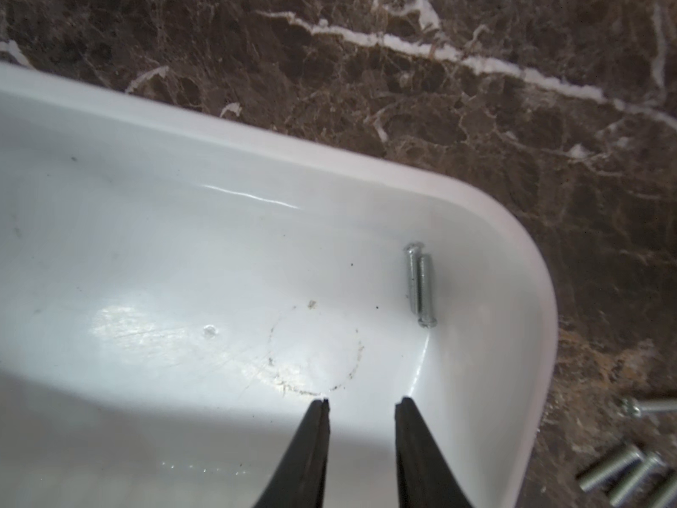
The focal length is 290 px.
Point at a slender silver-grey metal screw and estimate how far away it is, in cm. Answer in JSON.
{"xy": [628, 455], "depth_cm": 14.0}
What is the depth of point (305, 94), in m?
0.15
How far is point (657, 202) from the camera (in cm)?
13.4
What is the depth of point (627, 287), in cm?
13.8
